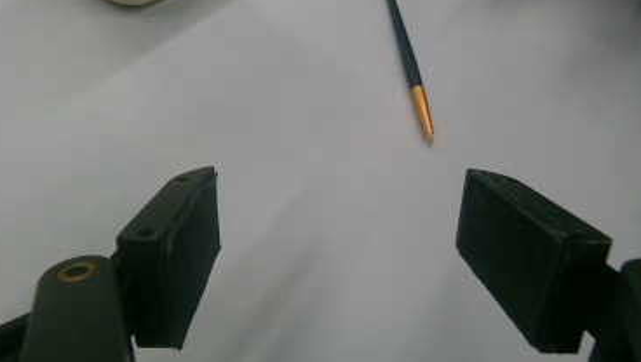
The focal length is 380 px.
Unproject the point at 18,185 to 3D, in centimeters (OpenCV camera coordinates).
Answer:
(-13.5, 0.2, 16.1)

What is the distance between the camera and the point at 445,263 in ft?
0.593

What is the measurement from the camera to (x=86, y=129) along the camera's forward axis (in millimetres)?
182

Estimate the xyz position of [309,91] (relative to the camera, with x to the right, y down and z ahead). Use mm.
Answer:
(-7, -52, 223)

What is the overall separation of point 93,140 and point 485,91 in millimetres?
232

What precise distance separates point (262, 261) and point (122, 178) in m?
0.077

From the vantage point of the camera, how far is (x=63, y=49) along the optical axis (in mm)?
207

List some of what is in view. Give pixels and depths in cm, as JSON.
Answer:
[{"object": "pen", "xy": [410, 61], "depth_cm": 24.4}]

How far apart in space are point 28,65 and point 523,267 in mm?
247

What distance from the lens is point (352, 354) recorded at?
5.96 inches

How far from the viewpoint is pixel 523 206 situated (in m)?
0.083

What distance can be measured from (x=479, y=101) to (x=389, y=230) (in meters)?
0.116

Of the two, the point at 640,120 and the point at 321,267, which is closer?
the point at 321,267

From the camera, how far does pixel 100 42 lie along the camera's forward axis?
0.215 metres

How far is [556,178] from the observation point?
0.221m

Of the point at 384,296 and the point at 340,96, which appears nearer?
the point at 384,296

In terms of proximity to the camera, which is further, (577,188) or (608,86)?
(608,86)

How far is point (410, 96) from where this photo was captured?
0.235m
